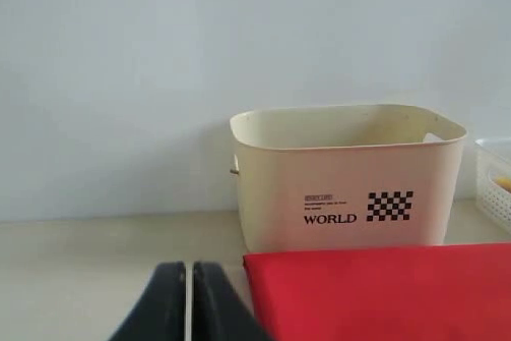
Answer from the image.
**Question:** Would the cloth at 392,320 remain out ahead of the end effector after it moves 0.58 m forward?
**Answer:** no

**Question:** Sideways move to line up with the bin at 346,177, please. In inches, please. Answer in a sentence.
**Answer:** The TCP must translate sideways to align with the bin at 346,177, by 6.6 in to the right.

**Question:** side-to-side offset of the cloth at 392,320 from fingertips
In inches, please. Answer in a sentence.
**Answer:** Measured sideways from the fingers, the position of the cloth at 392,320 is 7.1 in to the right.

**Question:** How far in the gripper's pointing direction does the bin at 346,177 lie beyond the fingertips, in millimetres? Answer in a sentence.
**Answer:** Ignoring sideways offset, the bin at 346,177 is ahead of the fingertips along the tool axis by 390 mm.

